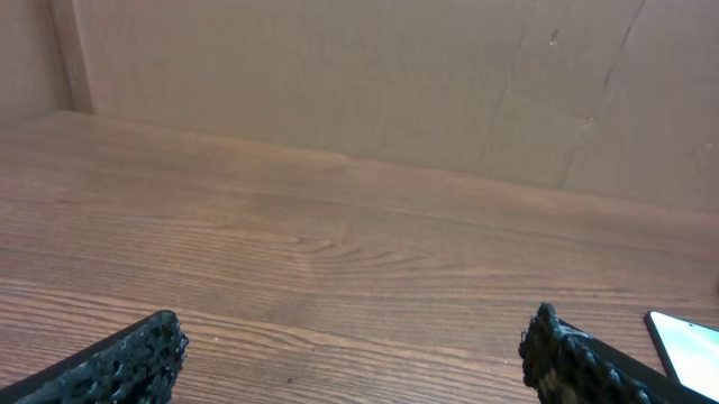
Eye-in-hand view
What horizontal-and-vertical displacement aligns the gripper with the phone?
right: 30.2 cm, then down: 19.1 cm
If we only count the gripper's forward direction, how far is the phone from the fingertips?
approximately 17.5 cm
